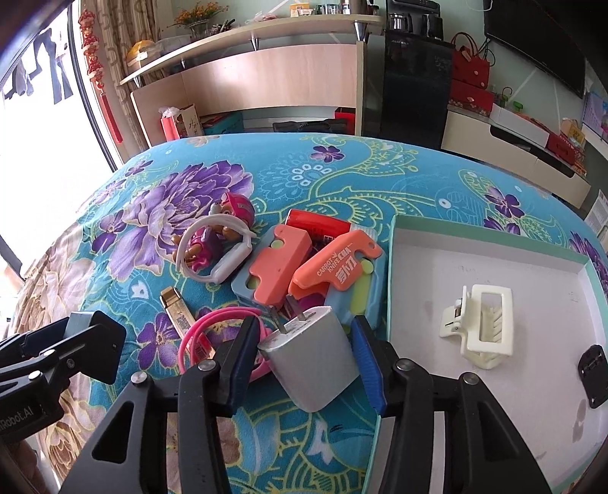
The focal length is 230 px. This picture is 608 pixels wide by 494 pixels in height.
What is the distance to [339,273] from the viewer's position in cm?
14.4

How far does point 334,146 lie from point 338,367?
0.919 ft

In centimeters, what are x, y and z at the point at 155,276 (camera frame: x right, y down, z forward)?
(-13.6, 1.3, 18.4)

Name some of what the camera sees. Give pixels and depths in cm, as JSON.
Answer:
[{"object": "floral-blanket bed", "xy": [342, 179], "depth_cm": 24.4}, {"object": "shallow white tray", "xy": [490, 243], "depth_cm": 15.8}]

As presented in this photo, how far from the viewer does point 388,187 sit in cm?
23.1

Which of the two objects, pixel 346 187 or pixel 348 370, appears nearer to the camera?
pixel 348 370

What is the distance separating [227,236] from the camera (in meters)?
0.18

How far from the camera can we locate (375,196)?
0.23 meters

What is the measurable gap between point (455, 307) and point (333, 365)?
3.59 inches

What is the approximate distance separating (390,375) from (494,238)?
17.2cm

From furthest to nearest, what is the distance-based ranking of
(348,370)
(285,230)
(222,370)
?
(285,230), (348,370), (222,370)

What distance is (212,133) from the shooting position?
1.26 meters

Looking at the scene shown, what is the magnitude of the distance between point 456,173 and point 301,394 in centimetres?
30.7

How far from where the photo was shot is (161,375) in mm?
127

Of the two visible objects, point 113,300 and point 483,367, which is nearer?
point 483,367

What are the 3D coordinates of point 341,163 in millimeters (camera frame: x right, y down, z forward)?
(47, -119, 263)

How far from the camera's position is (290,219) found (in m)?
0.19

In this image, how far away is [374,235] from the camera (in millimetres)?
178
